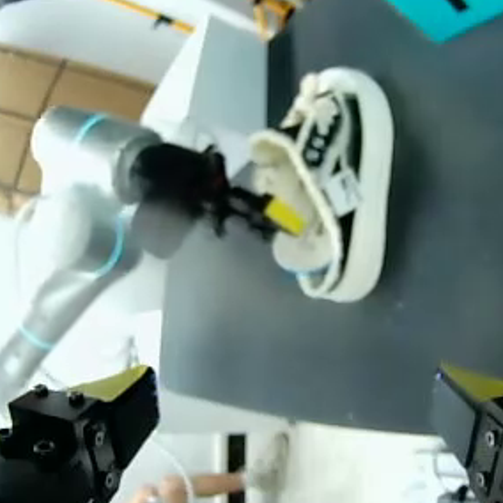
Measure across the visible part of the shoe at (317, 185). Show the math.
Real span ≈ 13.5 cm
Edge pixels: (254, 185), (388, 185)
Span in the image = 388 − 254 = 134 px
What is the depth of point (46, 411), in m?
0.065
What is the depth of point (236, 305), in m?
0.543
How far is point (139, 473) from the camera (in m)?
1.328
